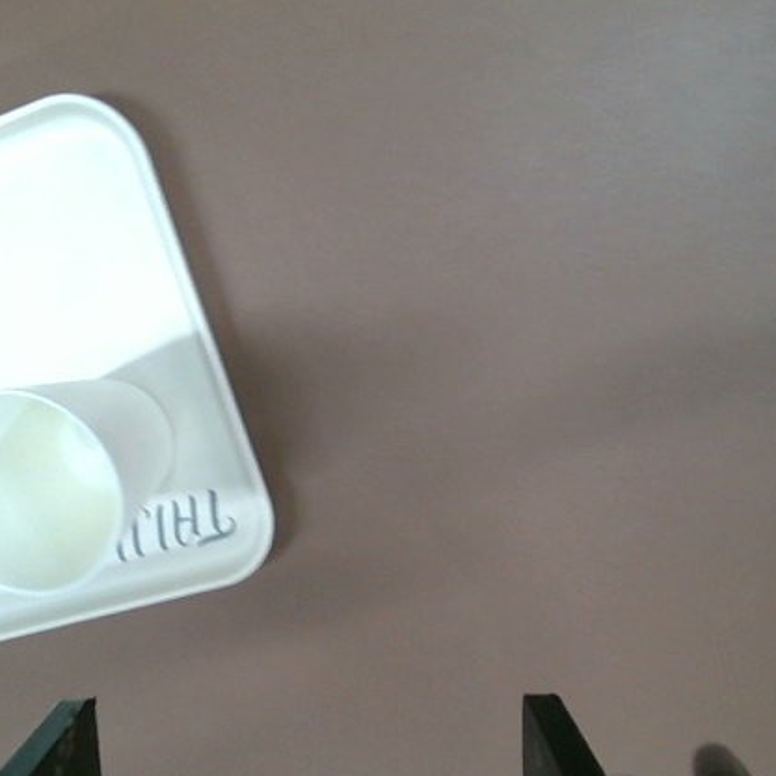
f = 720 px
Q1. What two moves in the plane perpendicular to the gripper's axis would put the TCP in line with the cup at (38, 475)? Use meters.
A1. Left by 0.139 m, up by 0.025 m.

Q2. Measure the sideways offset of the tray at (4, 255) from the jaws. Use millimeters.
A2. Left by 144 mm.

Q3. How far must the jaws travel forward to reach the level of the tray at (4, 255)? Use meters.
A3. Approx. 0.171 m.

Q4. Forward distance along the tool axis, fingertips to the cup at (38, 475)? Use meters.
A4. Approx. 0.183 m.

